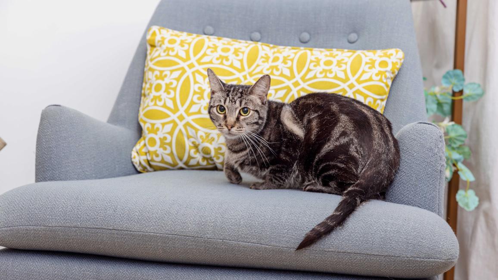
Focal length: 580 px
[request] Give me a length estimate for the yellow and white patterned pillow. In mm, please. A rough figure will do.
[reply] 480 millimetres.
[request] What depth does the camera see the yellow and white patterned pillow at (mm)? A rough figure will do.
[reply] 1047 millimetres.
